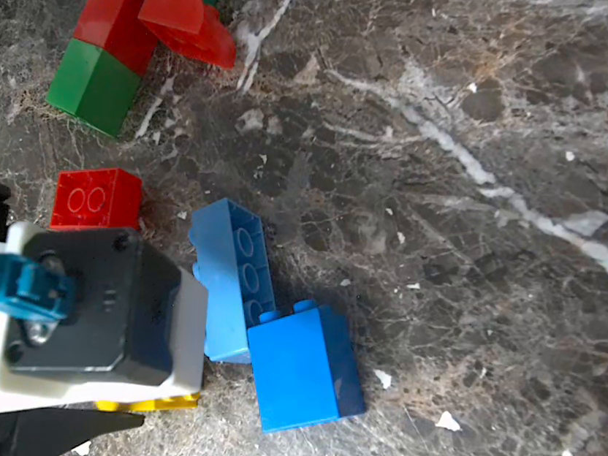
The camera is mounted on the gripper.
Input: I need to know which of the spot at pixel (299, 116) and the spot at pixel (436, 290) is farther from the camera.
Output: The spot at pixel (299, 116)
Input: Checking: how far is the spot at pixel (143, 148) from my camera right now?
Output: About 287 mm
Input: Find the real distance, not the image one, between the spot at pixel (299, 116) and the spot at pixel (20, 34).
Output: About 262 mm
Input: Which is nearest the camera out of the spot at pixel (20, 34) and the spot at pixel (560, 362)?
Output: The spot at pixel (560, 362)
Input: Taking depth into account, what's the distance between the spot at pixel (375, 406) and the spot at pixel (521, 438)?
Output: About 53 mm
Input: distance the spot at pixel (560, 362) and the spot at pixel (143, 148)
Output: About 232 mm
